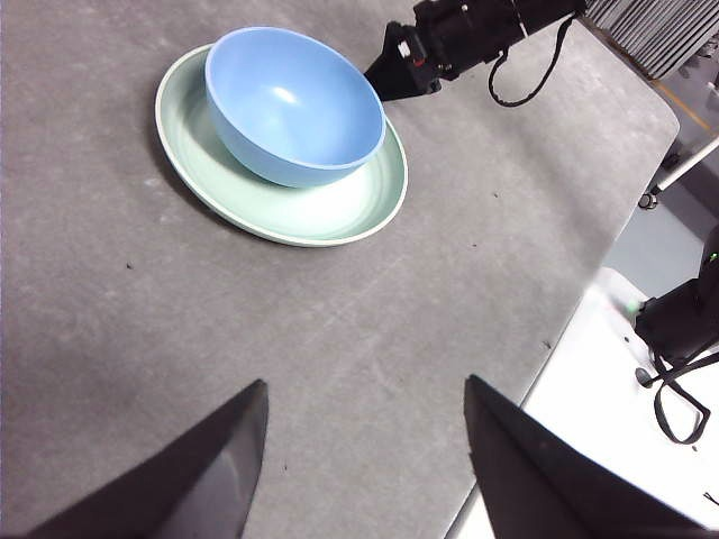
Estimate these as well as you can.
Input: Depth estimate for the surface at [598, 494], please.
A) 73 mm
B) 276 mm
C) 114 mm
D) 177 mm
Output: A
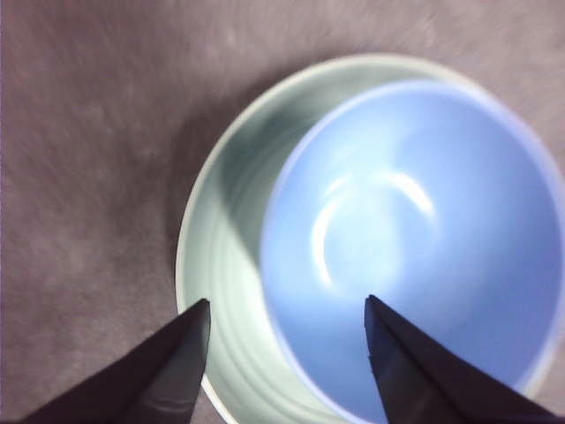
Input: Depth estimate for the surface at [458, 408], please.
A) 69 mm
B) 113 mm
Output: A
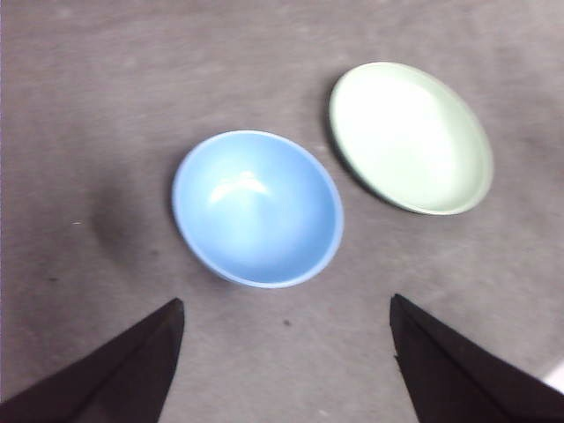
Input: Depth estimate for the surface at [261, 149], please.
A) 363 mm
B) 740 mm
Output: A
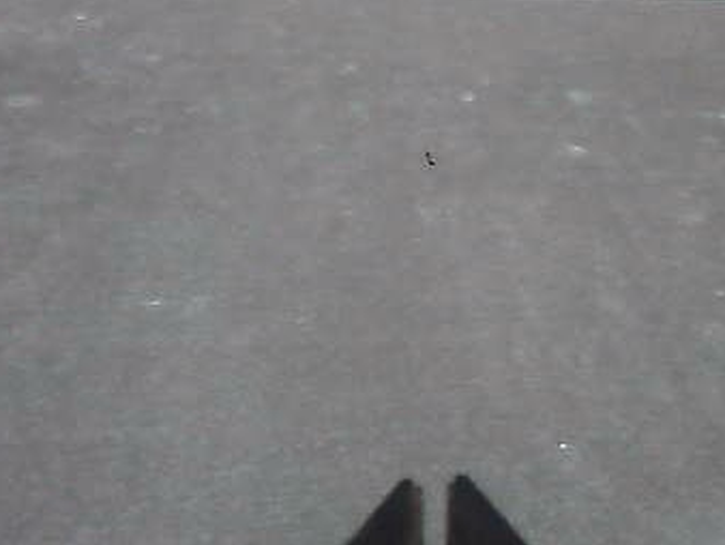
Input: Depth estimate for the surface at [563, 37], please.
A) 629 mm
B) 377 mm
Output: A
